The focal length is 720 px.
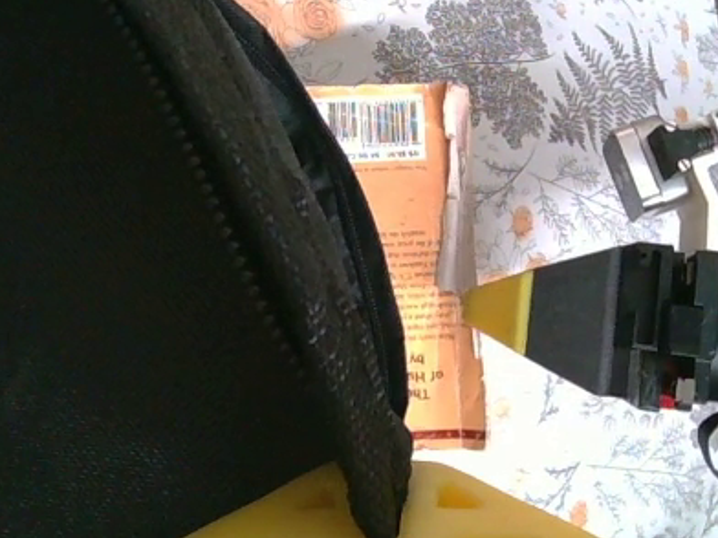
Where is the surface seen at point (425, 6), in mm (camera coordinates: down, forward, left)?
(-158, 422, -40)

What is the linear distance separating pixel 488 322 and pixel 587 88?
0.911 feet

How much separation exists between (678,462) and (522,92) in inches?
12.34

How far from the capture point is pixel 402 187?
0.337 metres

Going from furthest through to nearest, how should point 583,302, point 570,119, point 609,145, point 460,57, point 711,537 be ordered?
point 711,537 → point 570,119 → point 460,57 → point 609,145 → point 583,302

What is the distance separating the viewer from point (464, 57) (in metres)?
0.439

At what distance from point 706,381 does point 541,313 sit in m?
0.067

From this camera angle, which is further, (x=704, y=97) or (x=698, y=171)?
(x=704, y=97)

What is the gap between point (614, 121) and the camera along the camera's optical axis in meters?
0.526

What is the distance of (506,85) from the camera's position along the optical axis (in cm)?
46.0

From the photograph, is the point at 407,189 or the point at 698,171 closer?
the point at 698,171

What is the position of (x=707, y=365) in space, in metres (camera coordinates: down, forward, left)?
(0.037, 0.273, -0.135)

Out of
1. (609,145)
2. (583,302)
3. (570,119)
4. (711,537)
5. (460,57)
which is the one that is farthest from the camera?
(711,537)

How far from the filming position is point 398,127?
13.36 inches

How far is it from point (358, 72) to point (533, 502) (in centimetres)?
28.8

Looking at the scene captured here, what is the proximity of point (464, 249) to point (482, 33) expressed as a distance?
0.602 ft

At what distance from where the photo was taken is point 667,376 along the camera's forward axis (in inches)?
11.10

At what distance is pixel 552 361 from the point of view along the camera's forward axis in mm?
286

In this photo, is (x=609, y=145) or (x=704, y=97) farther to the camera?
(x=704, y=97)

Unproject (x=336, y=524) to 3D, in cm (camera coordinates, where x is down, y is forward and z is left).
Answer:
(2.7, 7.6, 0.2)

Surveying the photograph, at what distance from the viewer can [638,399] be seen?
0.283 m

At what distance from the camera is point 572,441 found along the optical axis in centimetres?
48.1

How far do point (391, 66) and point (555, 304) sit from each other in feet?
0.611
